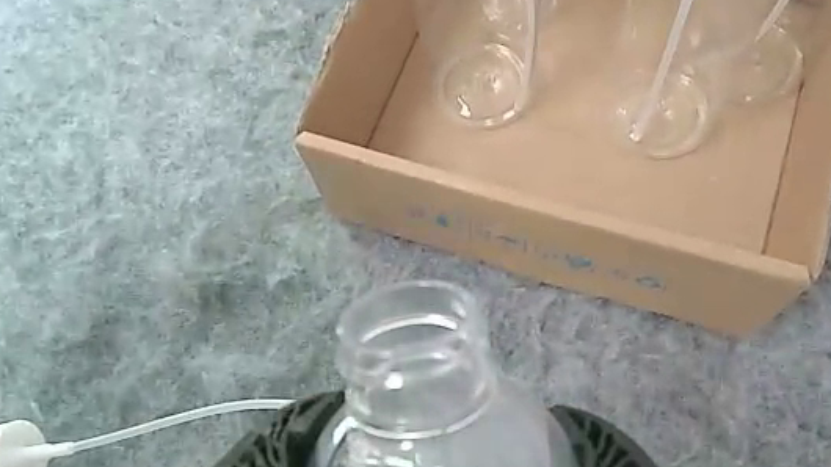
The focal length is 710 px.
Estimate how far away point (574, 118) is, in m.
0.280
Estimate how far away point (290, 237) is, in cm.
27.0
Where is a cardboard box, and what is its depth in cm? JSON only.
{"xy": [504, 193], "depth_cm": 21.1}
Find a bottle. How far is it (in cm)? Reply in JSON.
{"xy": [469, 44], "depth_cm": 28.7}
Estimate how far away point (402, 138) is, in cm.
28.1
